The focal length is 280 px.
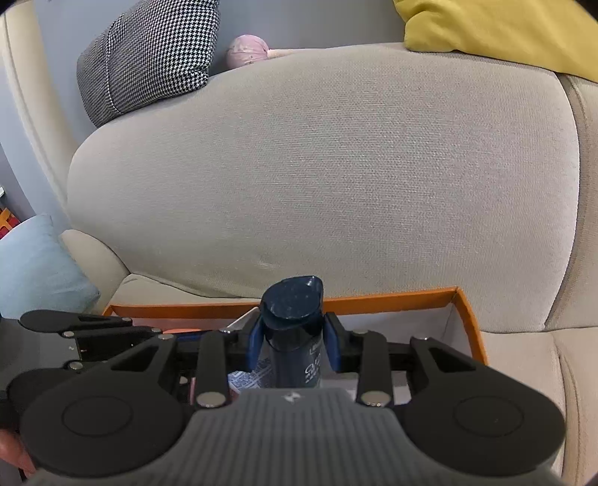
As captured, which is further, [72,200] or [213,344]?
[72,200]

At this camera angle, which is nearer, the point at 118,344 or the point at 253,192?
the point at 118,344

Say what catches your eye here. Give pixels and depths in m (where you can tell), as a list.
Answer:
- orange-rimmed box (373,301)
- dark blue bottle (295,347): 0.118 m

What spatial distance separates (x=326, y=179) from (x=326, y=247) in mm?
72

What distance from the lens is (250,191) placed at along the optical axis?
0.300 meters

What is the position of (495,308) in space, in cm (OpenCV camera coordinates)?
(21.9, 6.3, 24.6)

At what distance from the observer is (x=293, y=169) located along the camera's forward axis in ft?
0.900

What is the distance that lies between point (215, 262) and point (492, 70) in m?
0.401

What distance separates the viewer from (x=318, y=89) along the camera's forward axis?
0.795ft

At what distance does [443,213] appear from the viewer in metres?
0.235

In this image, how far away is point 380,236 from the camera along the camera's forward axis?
26.6cm

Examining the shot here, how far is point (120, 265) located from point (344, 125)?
0.495 meters

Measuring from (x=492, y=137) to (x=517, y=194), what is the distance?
0.059m

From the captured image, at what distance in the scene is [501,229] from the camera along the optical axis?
0.706 ft

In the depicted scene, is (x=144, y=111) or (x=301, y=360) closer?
(x=301, y=360)

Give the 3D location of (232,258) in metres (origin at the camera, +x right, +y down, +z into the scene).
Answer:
(-0.083, 0.007, 0.345)

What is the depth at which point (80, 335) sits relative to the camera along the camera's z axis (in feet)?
0.403

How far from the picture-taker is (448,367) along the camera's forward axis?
69mm
